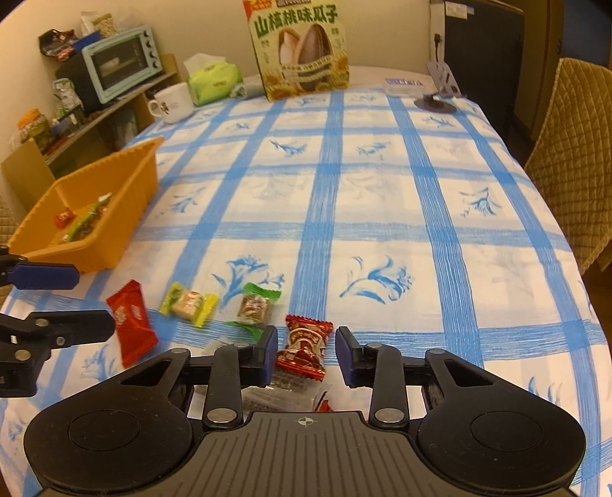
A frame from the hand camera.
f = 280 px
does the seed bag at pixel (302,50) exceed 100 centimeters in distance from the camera No.
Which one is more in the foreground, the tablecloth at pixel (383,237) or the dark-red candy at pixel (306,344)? The dark-red candy.
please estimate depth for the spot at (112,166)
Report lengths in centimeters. ~35.3 centimeters.
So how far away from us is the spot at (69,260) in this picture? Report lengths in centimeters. ~24.7 centimeters.
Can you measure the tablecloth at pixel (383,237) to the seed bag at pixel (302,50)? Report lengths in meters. ~0.472 meters.
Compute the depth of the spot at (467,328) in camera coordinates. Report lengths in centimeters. ~18.6 centimeters.
